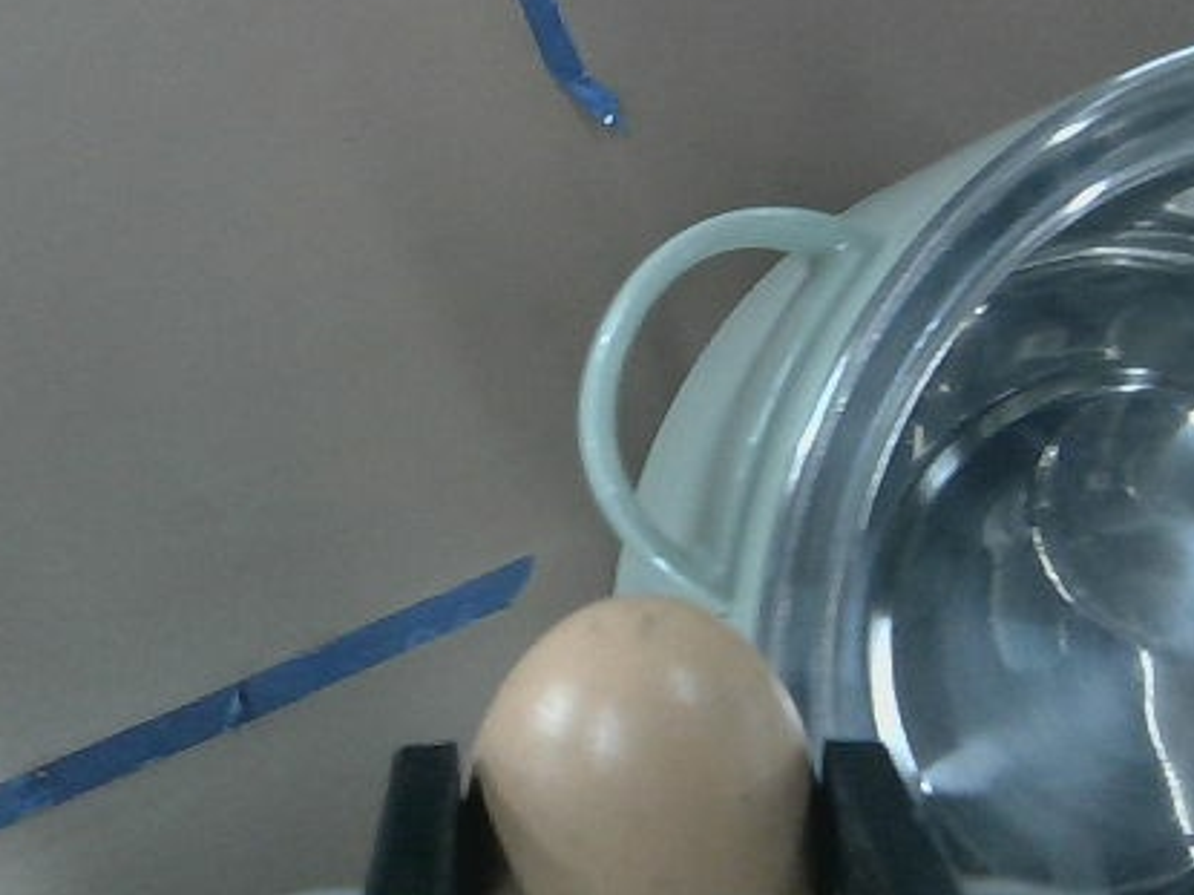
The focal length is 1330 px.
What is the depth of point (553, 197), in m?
0.355
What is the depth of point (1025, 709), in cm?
32.2
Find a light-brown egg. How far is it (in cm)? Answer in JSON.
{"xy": [645, 778], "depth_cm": 14.5}
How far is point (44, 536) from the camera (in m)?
0.328
